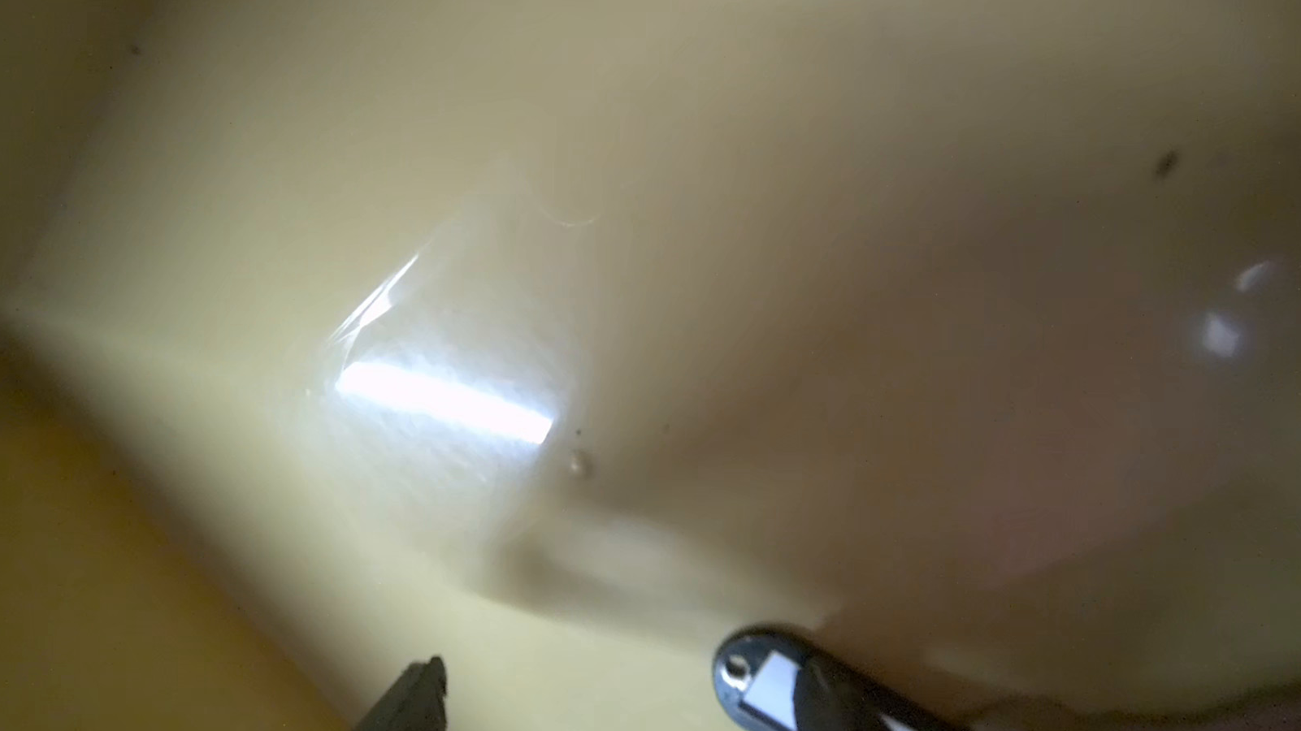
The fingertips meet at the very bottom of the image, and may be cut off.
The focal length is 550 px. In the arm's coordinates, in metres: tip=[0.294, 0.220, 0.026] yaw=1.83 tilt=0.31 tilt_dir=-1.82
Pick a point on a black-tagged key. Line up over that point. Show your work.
Black-tagged key: at (756, 690)
Spot straight below the gripper: (632, 639)
Error right in the picture ≈ 0.024 m
Error up in the picture ≈ -0.002 m
Picture right, in the arm's axes = (cos(yaw), sin(yaw)) = (cos(1.83), sin(1.83)) = (-0.256, 0.967)
Picture up, in the arm's axes = (-sin(yaw), cos(yaw)) = (-0.967, -0.256)
Move = error right * picture right + error up * picture up = 0.024 * (-0.256, 0.967) + (-0.002) * (-0.967, -0.256) = (-0.004, 0.024) m
New position = tip + move = (0.294, 0.220) + (-0.004, 0.024) = (0.290, 0.244) m
Distance to move = sqrt((-0.004)^2 + 0.024^2) = 0.024 m
Lined up to begin with (within 0.02 m)? 0.024 >= 0.02, so no
